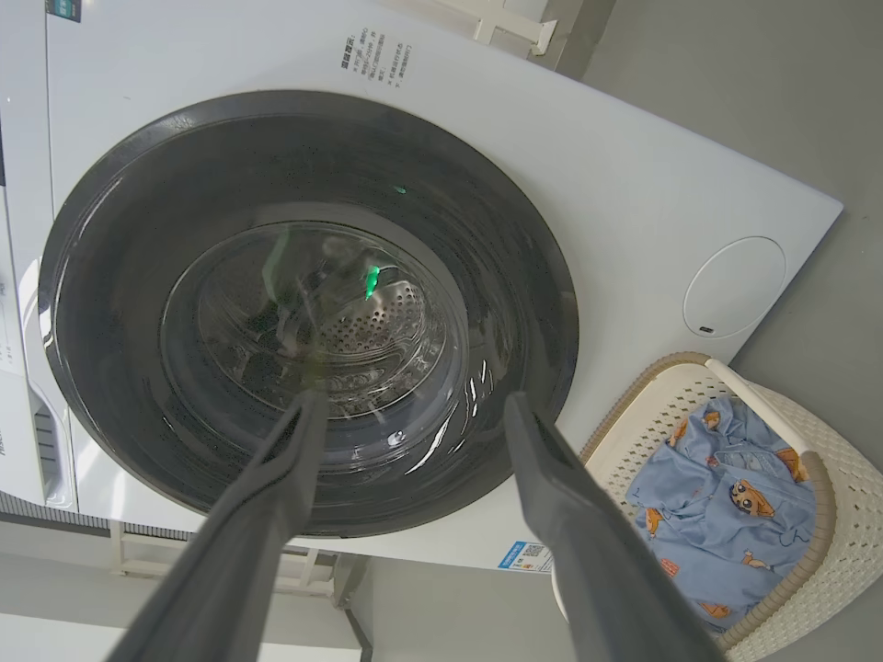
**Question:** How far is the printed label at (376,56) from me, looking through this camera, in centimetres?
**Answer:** 29.8cm

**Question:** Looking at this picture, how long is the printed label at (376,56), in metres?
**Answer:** 0.044m

